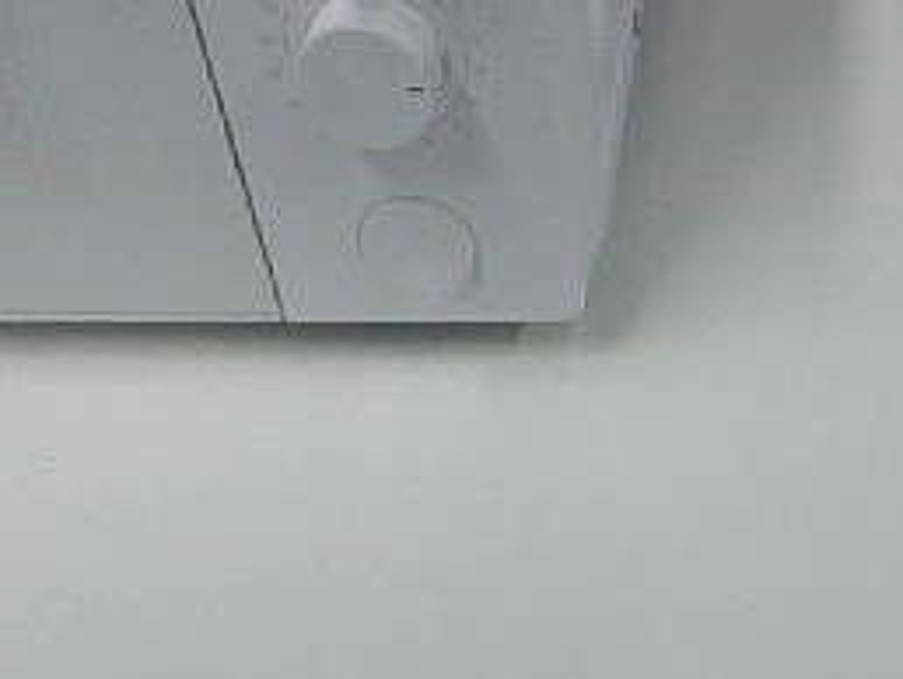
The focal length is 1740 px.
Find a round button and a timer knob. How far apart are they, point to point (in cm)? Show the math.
Round button: pixel (418, 246), depth ≈ 50.6 cm
Timer knob: pixel (372, 78), depth ≈ 44.7 cm
Difference in the image plane ≈ 3.3 cm
Depth difference = 50.6 - 44.7 = 5.9 cm
Straight-line distance = √(difference in the image plane² + depth difference²) = √(3.3² + 5.9²) = 6.8 cm
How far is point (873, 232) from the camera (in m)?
0.56
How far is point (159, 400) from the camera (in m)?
0.55
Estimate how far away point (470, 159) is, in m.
0.48
